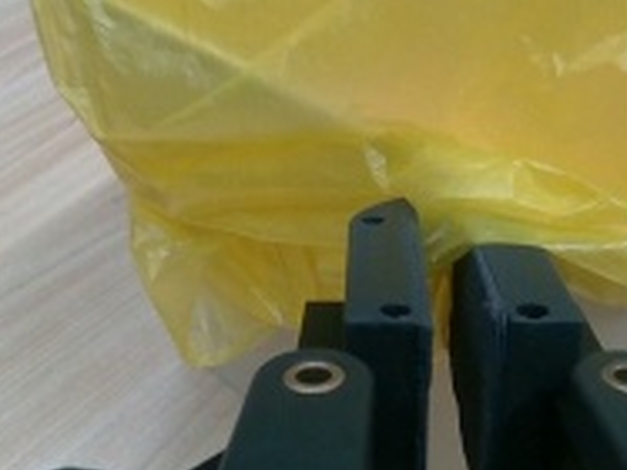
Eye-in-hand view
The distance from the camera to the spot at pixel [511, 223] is 4.2 in.
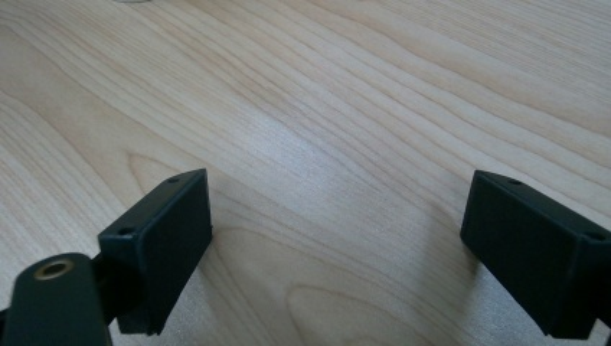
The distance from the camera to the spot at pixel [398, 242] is 3.9 in.
